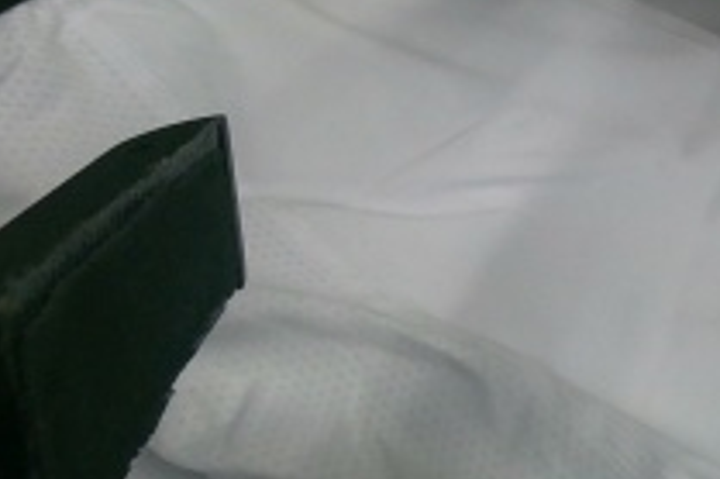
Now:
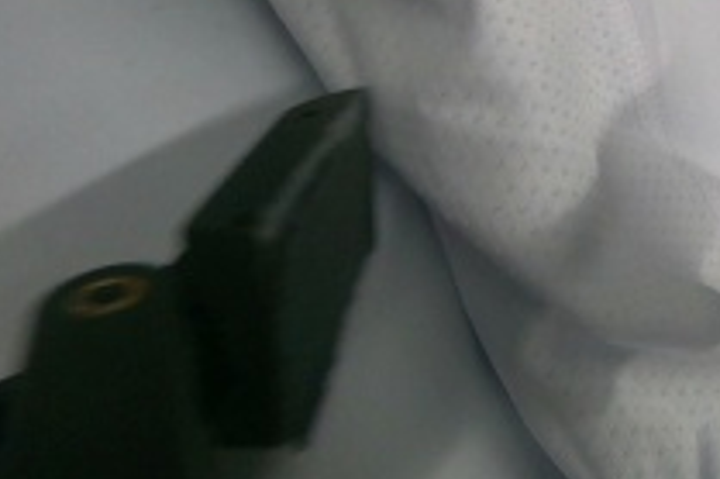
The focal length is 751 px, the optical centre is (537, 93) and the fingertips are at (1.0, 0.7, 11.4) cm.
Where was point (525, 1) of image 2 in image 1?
[34, 135]
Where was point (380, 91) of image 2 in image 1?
out of view
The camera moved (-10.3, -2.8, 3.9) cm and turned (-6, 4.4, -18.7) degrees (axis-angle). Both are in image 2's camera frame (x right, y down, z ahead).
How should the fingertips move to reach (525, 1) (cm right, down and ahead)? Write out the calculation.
In image 1: (34, 135)
Lens distortion: small
Without the rotation = (34, 135) rotated by (6, -4.4, 18.7) degrees = (-32, -127)
Parallax in x = -32 - 525 = -557 px
Pixels from centre = -32 - 537 = -569 px
Depth = (focal length * move right - pixels from centre * move ahead) / parallax = (751 * (-10.3) - (-569) * 3.9) / (-557) = (-7735.3 - (-2219.1)) / (-557) = -5516.2 / (-557) = 9.9 cm
Right of the camera = (x - centre x) * depth / focal length = (525 - 537) * 9.9 / 751 = -0.2 cm
Down from the camera = (y - centre y) * depth / focal length = (1 - 93) * 9.9 / 751 = -1.2 cm
Offset = (right, down, depth) - fingertips = (-0.2, -1.2, 9.9) - (1.0, 0.7, 11.4) = (-1.2, -1.9, -1.5) cm
Between the fingers? no
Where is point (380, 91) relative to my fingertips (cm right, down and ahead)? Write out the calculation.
In image 1: out of view, so can't triangulate
Depth: about 10.1 cm
Right of the camera = (x - centre x) * depth / focal length = (380 - 537) * 10.1 / 751 = -2.1 cm
Down from the camera = (y - centre y) * depth / focal length = (91 - 93) * 10.1 / 751 = 0.0 cm
Offset = (right, down, depth) - fingertips = (-2.1, 0.0, 10.1) - (1.0, 0.7, 11.4) = (-3.1, -0.7, -1.3) cm
Between the fingers? maybe
